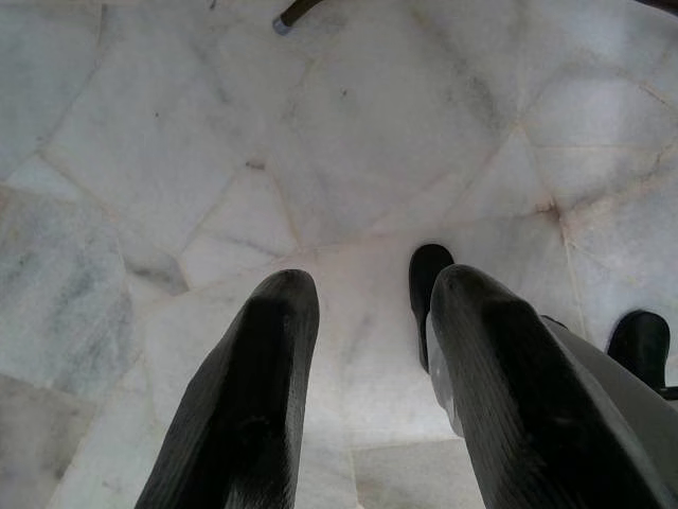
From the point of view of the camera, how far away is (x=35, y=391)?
2.470 ft

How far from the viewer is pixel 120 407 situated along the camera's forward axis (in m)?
0.73

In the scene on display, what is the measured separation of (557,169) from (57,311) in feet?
2.84

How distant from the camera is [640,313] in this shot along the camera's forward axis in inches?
24.71

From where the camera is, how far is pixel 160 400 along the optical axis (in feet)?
2.37

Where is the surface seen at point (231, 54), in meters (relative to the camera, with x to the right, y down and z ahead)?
(-0.188, -0.336, 0.717)

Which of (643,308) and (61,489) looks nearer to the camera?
(643,308)

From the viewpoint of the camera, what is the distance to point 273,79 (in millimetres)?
708

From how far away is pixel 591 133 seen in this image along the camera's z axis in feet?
2.12

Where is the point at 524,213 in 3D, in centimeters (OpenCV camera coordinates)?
(27.7, -6.2, 65.5)

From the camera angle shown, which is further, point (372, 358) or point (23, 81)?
point (23, 81)

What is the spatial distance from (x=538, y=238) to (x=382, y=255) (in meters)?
0.24

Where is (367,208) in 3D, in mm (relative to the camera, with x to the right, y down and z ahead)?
(38, -73, 687)

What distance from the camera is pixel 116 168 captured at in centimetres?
74.2

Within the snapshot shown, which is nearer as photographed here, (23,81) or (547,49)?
(547,49)

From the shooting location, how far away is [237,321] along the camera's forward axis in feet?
0.24

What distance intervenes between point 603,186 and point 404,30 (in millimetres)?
393

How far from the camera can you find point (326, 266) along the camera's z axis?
27.25 inches

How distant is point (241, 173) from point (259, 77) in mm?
162

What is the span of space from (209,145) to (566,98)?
1.881 feet

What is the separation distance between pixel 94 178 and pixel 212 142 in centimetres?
22.5
